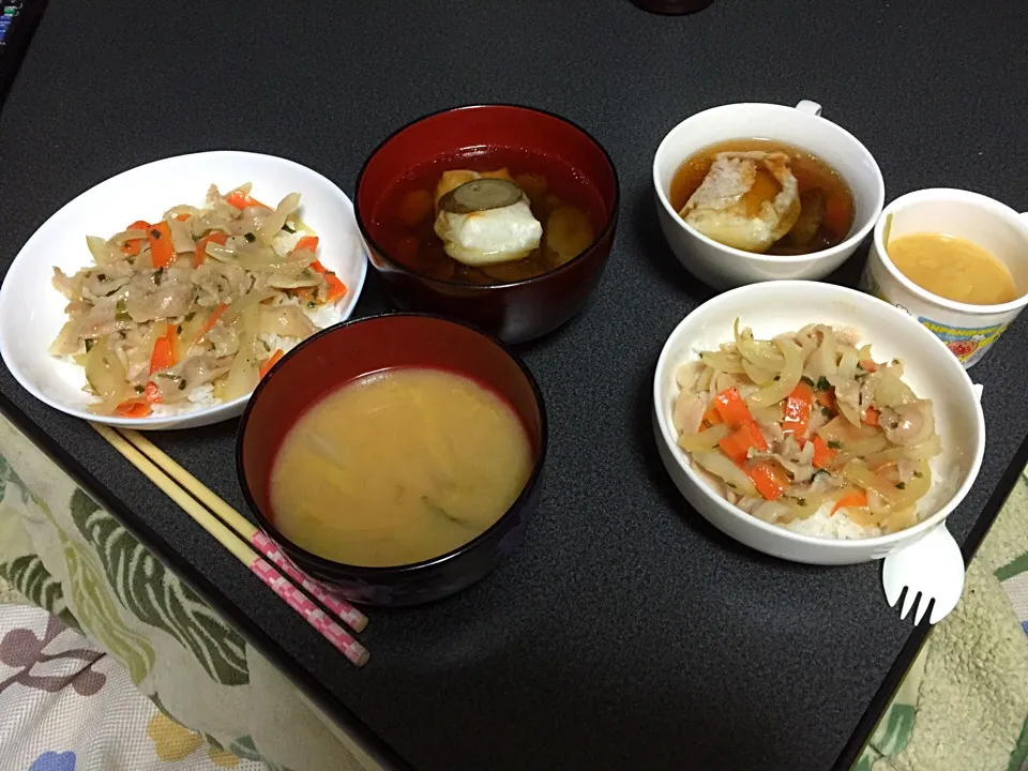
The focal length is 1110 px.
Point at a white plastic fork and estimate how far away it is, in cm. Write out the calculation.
Position in the image: (926, 572)
Endpoints: (913, 621), (980, 386)
Size in the image = √((980 - 913)² + (621 - 386)²) = 244 px
Real size ≈ 10.3 cm
Depth = focal length × real size / size in the image = 1110 × 10.3 / 244 = 46.9 cm
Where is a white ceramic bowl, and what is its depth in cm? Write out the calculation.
Position in the image: (888, 346)
Endpoints: (660, 359), (984, 449)
Size in the image = √((984 - 660)² + (449 - 359)²) = 336 px
Real size ≈ 14.9 cm
Depth = focal length × real size / size in the image = 1110 × 14.9 / 336 = 49.2 cm
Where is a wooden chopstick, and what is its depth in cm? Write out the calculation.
Position in the image: (240, 549)
Endpoints: (90, 423), (366, 661)
Size in the image = √((366 - 90)² + (661 - 423)²) = 364 px
Real size ≈ 15.5 cm
Depth = focal length × real size / size in the image = 1110 × 15.5 / 364 = 47.3 cm
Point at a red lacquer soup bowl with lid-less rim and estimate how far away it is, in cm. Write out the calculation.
Position in the image: (358, 363)
Endpoints: (319, 333), (478, 579)
Size in the image = √((478 - 319)² + (579 - 333)²) = 293 px
Real size ≈ 12.2 cm
Depth = focal length × real size / size in the image = 1110 × 12.2 / 293 = 46.2 cm
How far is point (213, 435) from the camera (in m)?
0.519
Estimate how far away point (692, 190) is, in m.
0.567
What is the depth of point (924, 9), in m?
0.737
